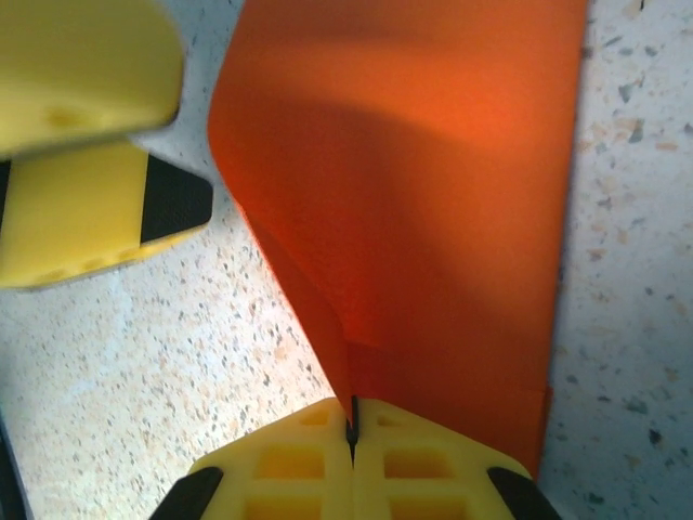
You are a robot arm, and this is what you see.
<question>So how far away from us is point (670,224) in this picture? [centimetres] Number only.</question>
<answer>8</answer>
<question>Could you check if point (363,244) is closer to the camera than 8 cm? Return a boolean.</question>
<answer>False</answer>
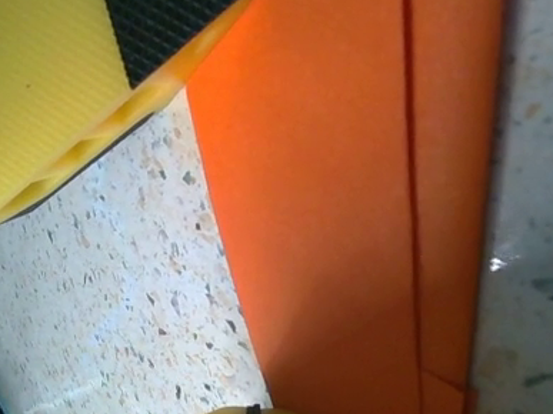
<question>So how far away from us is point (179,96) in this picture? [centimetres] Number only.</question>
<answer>9</answer>
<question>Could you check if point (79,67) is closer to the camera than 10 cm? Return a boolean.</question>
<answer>True</answer>
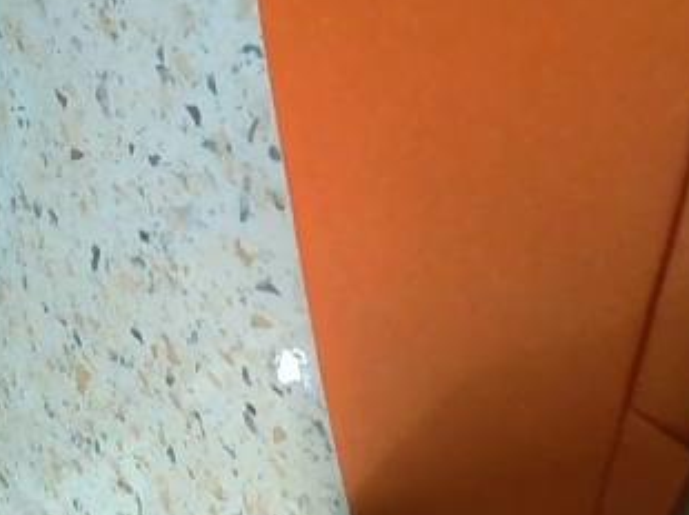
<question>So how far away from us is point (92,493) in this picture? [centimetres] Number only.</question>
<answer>14</answer>
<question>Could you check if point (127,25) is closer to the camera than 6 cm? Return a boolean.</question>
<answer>False</answer>
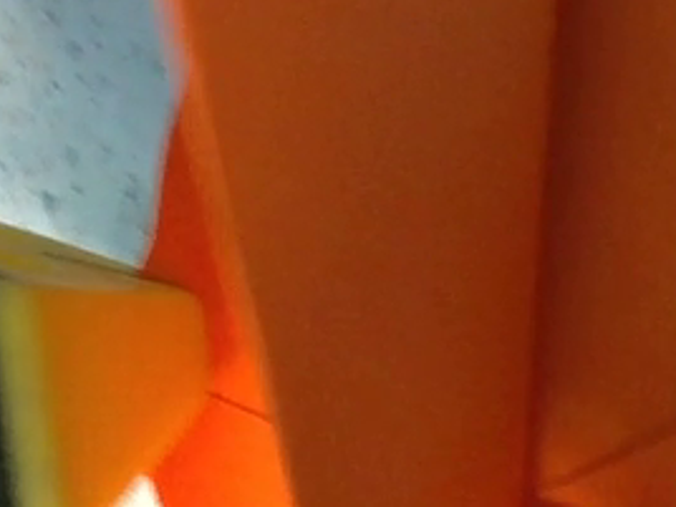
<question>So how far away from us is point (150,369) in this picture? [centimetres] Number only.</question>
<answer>12</answer>
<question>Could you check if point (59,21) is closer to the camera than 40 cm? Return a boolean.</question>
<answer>True</answer>
